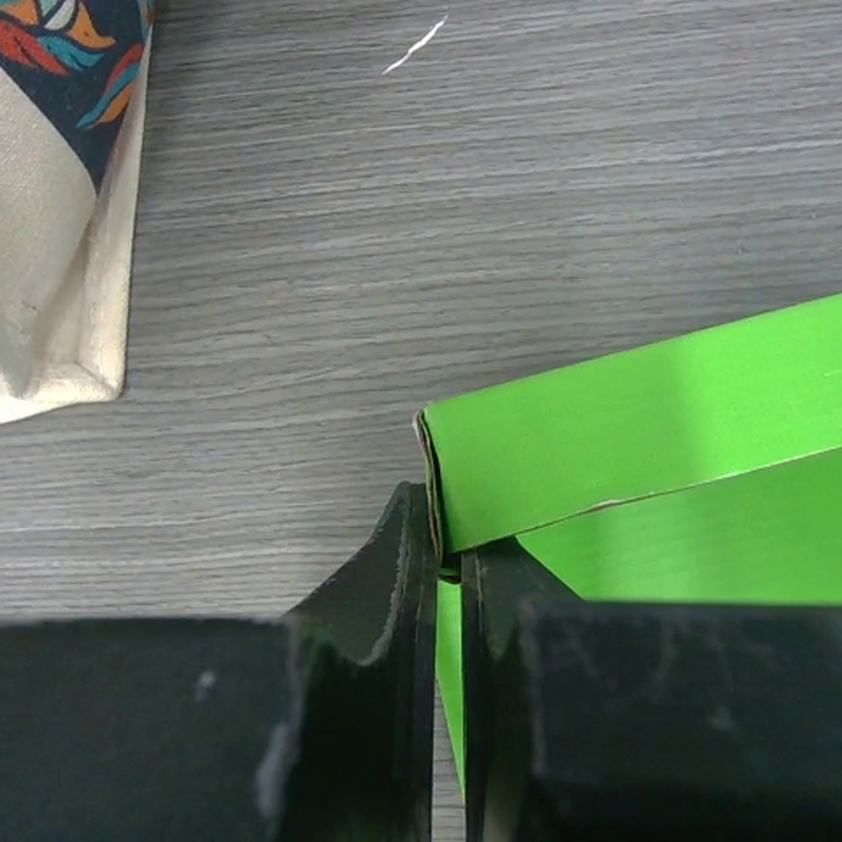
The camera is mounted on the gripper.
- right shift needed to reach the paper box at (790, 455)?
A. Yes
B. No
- A.
